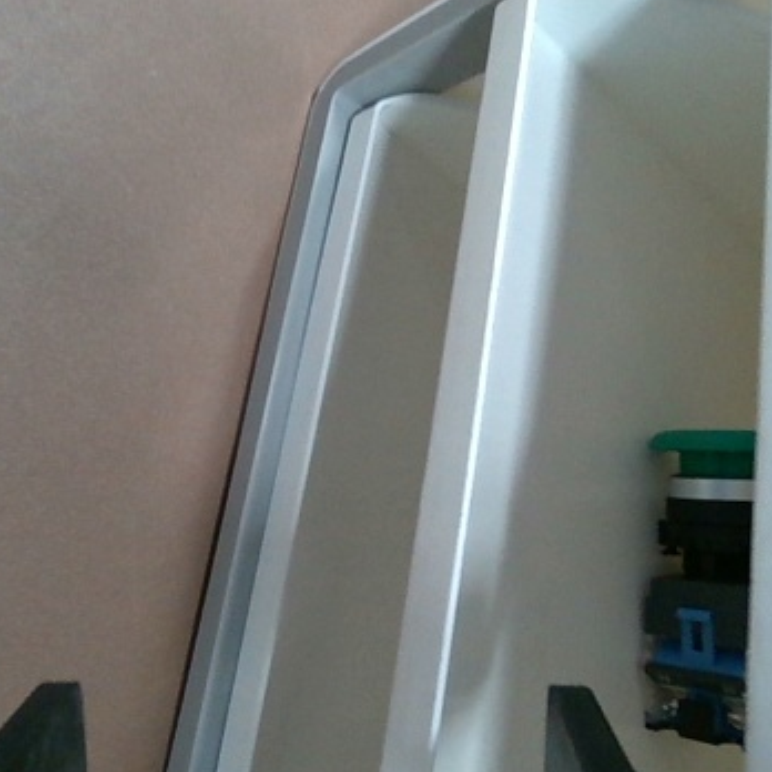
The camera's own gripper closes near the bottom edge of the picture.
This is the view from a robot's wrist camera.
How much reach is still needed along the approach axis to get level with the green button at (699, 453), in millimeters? ~61mm
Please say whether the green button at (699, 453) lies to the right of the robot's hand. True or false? True
